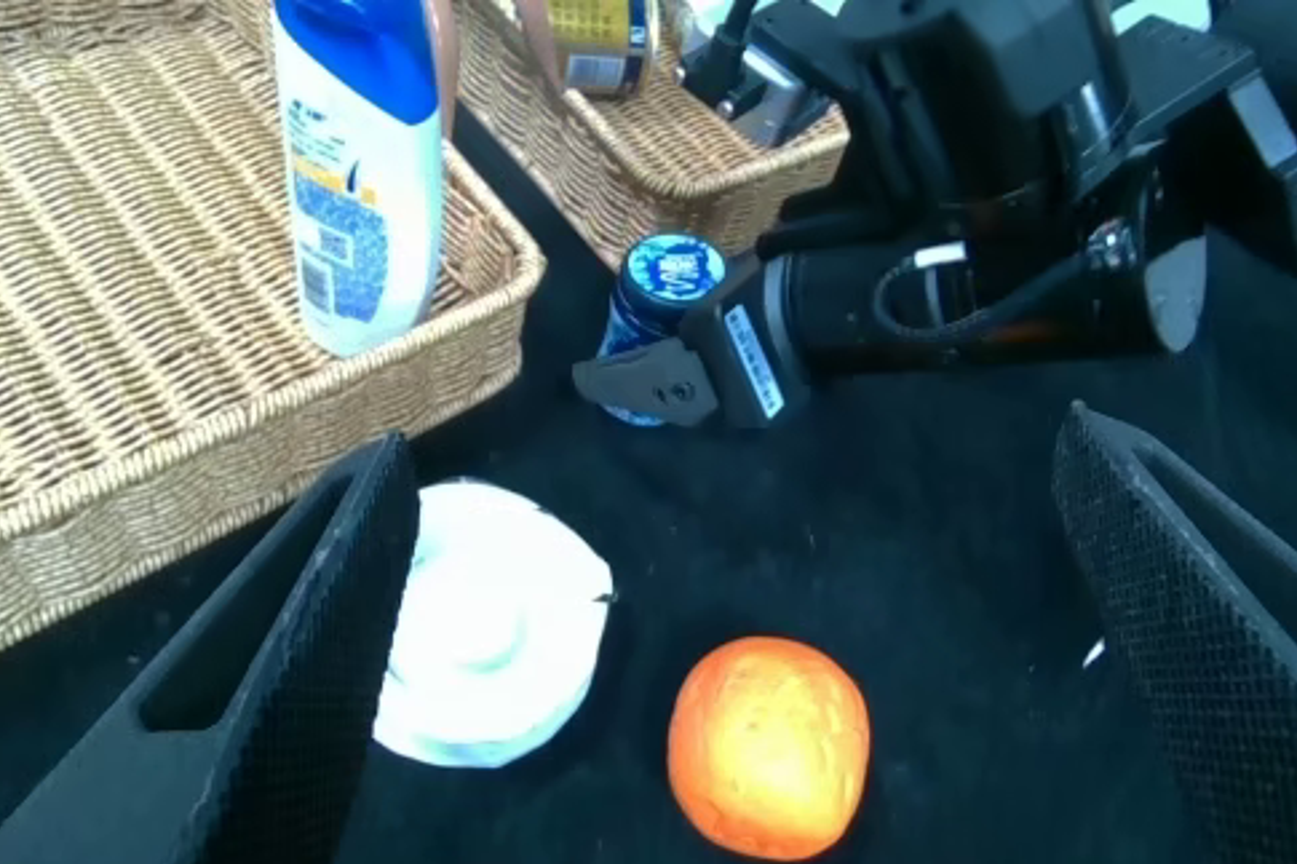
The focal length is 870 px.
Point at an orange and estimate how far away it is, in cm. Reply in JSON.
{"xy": [768, 723], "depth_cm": 28.3}
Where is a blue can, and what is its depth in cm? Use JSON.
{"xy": [672, 266], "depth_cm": 36.0}
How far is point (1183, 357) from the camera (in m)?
0.547
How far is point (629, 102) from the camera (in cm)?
52.2
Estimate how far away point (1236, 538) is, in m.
0.086
